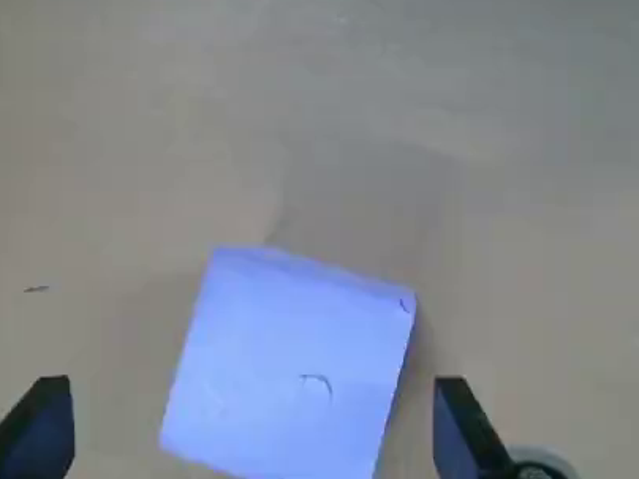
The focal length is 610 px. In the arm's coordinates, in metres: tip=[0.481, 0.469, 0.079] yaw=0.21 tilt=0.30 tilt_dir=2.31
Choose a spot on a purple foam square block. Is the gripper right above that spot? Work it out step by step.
Purple foam square block: pixel (293, 377)
Where the gripper would land: (272, 369)
Offset right in the picture ≈ 0.007 m
Offset up in the picture ≈ -0.002 m
Picture right, in the arm's axes = (cos(yaw), sin(yaw)) = (cos(0.21), sin(0.21)) = (0.978, 0.208)
Picture up, in the arm's axes = (-sin(yaw), cos(yaw)) = (-0.208, 0.978)
Move = offset right * picture right + offset up * picture up = 0.007 * (0.978, 0.208) + (-0.002) * (-0.208, 0.978) = (0.007, 0.000) m
Goal = tip + move = (0.481, 0.469) + (0.007, 0.000) = (0.488, 0.469) m
Length of the move = sqrt(0.007^2 + 0.000^2) = 0.007 m
Lined up (within 0.02 m)? 0.007 < 0.02, so yes
